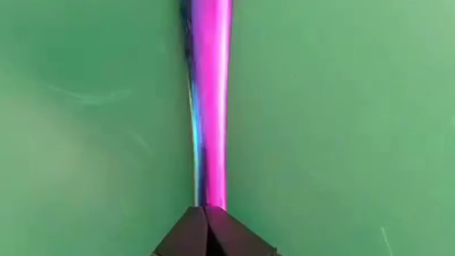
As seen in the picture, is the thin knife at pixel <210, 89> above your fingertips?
Yes.
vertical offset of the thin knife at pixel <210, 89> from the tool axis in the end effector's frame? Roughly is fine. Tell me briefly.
Approximately 4 centimeters up.
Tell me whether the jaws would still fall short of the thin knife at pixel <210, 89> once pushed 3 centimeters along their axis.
no
